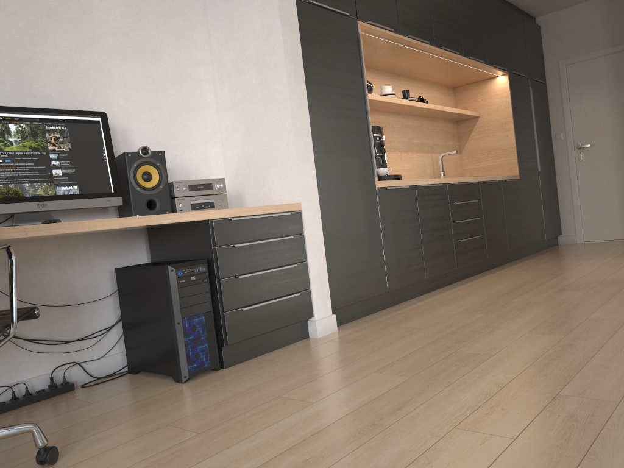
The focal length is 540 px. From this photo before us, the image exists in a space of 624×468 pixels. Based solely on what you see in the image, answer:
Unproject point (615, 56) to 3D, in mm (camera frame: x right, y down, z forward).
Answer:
(3313, -1935, 5906)

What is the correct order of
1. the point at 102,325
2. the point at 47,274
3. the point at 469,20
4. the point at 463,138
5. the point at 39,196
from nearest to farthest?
the point at 39,196
the point at 47,274
the point at 102,325
the point at 469,20
the point at 463,138

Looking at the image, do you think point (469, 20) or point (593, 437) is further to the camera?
point (469, 20)

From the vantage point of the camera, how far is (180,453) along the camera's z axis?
163 cm

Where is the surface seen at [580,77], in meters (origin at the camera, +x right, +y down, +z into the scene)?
(3.05, -1.78, 6.15)

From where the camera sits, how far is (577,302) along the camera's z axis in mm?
3098

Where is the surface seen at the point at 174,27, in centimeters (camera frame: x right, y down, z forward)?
(-80, -120, 313)

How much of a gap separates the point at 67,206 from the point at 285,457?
5.06 feet

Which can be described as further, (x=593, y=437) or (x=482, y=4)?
(x=482, y=4)

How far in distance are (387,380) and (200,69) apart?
85.6 inches

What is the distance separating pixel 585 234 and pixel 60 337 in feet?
18.9

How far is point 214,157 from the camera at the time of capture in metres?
3.29

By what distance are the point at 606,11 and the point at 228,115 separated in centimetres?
488

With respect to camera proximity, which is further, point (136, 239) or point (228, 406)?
point (136, 239)

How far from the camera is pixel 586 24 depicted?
606 cm

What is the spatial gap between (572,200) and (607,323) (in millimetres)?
4194

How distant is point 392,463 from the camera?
1408 mm

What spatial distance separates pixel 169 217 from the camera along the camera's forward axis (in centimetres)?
232

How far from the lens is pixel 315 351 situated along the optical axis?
2.68 metres

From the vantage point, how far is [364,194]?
342 centimetres

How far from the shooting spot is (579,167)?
625 centimetres

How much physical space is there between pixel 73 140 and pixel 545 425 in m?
2.22

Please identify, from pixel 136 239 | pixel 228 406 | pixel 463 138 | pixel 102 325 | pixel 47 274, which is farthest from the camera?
pixel 463 138
